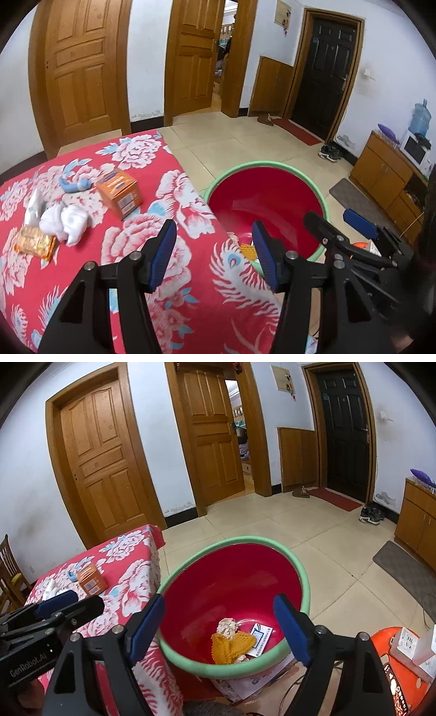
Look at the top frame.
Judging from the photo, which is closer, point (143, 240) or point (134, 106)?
point (143, 240)

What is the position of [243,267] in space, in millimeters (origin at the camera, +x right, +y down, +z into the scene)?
(32, 100, 171)

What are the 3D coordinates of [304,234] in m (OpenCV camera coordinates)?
(0.196, 0.122, 0.321)

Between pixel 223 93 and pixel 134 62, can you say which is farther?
pixel 223 93

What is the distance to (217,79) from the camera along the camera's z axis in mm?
2657

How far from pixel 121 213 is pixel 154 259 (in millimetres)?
147

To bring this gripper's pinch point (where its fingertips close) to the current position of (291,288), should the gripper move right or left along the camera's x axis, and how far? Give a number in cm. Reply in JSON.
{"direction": "right", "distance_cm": 3.1}

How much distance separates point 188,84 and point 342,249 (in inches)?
81.74

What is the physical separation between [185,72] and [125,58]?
2.605 feet

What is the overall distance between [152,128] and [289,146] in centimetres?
143.5

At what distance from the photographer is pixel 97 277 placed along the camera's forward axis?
0.180ft

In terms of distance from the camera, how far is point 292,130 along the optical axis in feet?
6.763

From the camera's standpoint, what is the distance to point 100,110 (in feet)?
4.175

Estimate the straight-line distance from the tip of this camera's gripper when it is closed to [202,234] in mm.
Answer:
79

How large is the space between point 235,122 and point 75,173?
74.03 inches

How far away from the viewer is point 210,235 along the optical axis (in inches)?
7.87

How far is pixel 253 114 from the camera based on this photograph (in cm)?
216.6

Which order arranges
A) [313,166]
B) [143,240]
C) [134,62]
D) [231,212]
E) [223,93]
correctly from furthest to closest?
[223,93] → [313,166] → [134,62] → [231,212] → [143,240]

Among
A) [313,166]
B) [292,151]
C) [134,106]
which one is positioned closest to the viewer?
[134,106]

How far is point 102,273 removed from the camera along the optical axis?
0.199ft

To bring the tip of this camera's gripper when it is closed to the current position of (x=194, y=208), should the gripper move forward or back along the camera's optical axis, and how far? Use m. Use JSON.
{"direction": "forward", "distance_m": 0.099}

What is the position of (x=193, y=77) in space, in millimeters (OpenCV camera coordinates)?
(-270, -1239, 1735)

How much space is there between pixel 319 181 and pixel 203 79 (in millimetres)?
1786

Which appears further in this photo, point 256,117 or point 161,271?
point 256,117

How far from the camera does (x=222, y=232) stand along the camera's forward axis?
206 millimetres

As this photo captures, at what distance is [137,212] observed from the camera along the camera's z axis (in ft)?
0.688

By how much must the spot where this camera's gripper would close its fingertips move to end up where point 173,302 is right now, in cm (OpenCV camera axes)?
(-4.3, 8.9, 0.1)
